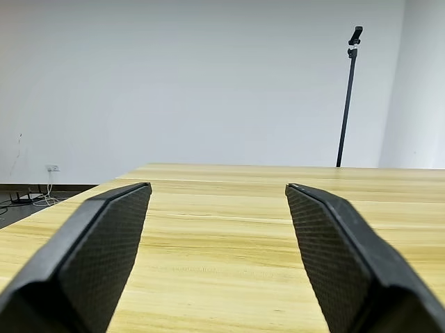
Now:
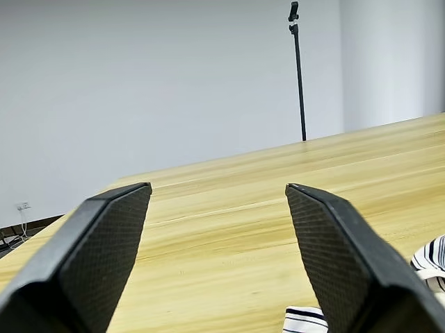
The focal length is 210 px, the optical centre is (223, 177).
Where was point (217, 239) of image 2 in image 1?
[241, 246]
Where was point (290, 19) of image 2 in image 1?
[350, 43]
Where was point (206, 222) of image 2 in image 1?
[231, 226]
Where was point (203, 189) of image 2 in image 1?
[230, 192]
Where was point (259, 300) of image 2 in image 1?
[280, 319]
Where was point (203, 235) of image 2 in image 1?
[227, 238]
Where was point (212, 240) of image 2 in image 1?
[236, 245]
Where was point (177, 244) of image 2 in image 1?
[201, 241]
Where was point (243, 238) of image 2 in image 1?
[268, 251]
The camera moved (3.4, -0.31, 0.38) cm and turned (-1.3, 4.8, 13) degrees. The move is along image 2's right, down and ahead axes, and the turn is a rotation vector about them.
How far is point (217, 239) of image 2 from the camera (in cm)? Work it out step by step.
Same point in image 1: (241, 246)
Lens distortion: small
Without the rotation = (241, 246) rotated by (1.3, -4.8, -13) degrees = (238, 237)
Shift in x = 238 - 217 = 21 px
Pixels from centre = 238 - 223 = 15 px
Depth = (focal length * move right - pixels from centre * move ahead) / shift = (210 * 3.4 - 15 * 0.38) / 21 = (714 - 5.7) / 21 = 708.3 / 21 = 33.7 cm
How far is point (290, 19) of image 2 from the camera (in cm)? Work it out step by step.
Same point in image 1: (350, 43)
Lens distortion: small
Without the rotation = (350, 43) rotated by (1.3, -4.8, -13) degrees = (297, 19)
Shift in x = 297 - 290 = 7 px, too small to triangulate
Depth by eye: about 96.8 cm
